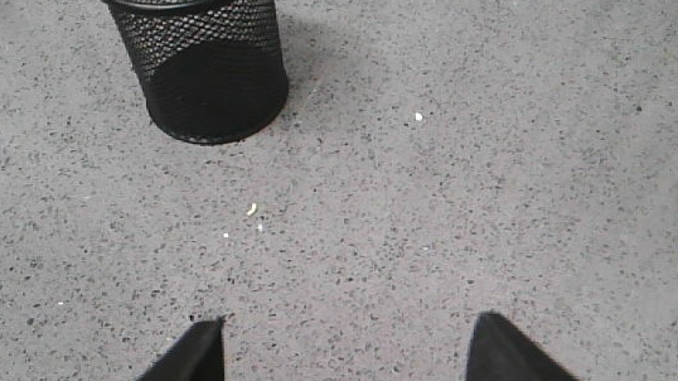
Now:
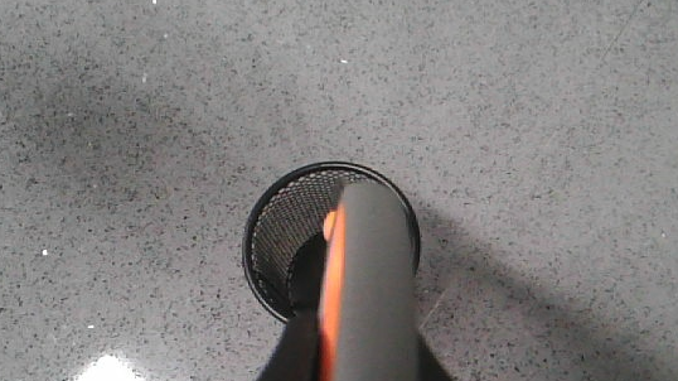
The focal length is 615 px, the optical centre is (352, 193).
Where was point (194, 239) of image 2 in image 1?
[36, 80]
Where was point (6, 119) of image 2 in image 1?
out of view
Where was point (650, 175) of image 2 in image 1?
out of view
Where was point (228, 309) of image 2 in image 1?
[83, 132]
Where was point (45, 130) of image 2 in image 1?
out of view
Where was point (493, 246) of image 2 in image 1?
[362, 38]
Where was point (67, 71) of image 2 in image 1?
out of view
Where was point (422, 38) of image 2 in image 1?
out of view
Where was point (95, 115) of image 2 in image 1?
out of view
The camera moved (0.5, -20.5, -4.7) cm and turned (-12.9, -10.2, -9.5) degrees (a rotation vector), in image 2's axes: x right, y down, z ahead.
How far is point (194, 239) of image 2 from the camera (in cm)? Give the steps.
Match in image 1: (36, 80)
Lens distortion: small
Corrected for the turn = (36, 80) rotated by (12.9, 10.2, 9.5) degrees = (180, -101)
Disparity in y = -101 - 239 = -340 px
Pixels from centre = -101 - 193 = -294 px
Depth = (focal length × move down - pixels from centre × move ahead) / disparity = (615 × (-20.5) - (-294) × (-4.7)) / (-340) = (-12607.5 - 1381.8) / (-340) = -13989.3 / (-340) = 41.1 cm
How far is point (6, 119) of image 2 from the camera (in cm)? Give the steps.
Match in image 1: out of view, so can't triangulate
Depth ≈ 46.3 cm
